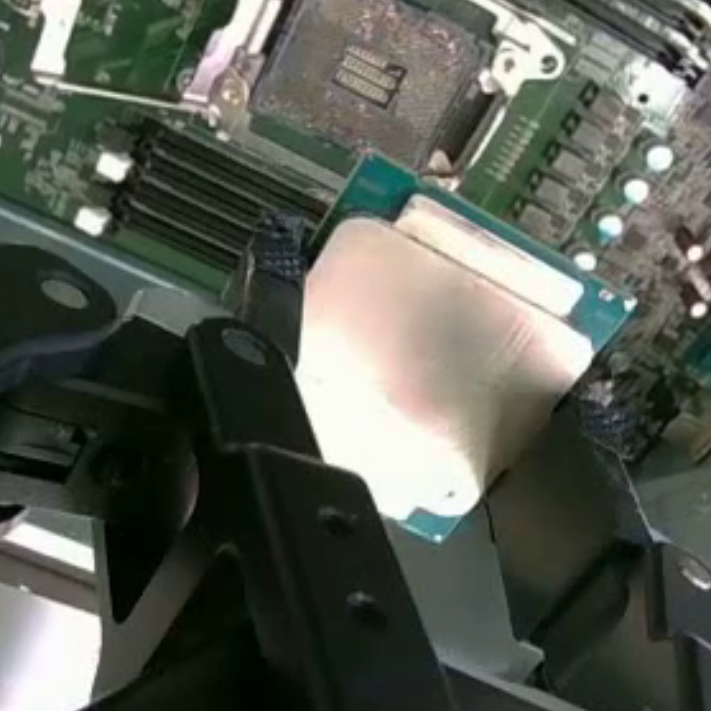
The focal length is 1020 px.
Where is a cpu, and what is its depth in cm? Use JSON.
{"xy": [437, 368], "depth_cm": 14.8}
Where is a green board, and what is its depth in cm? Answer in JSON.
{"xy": [360, 64], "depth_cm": 30.6}
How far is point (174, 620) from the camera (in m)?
0.10
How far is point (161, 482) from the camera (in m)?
0.11
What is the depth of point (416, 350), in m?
0.15
